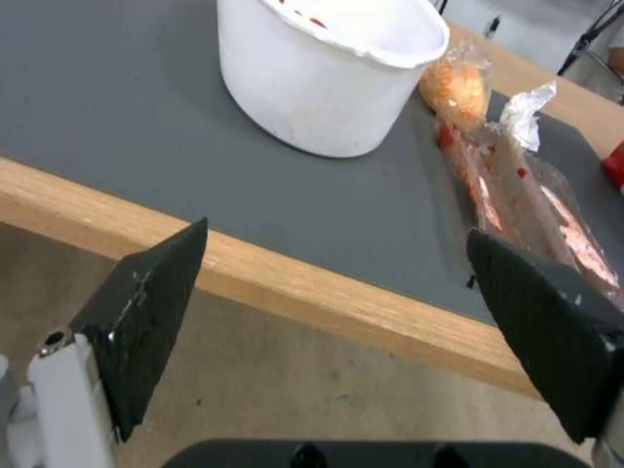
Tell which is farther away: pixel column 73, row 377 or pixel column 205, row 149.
pixel column 205, row 149
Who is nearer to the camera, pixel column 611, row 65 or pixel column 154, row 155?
pixel column 154, row 155
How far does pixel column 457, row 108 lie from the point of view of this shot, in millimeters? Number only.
398
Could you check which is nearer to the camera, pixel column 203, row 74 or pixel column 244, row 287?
pixel column 244, row 287
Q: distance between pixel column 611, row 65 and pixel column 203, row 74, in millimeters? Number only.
2101
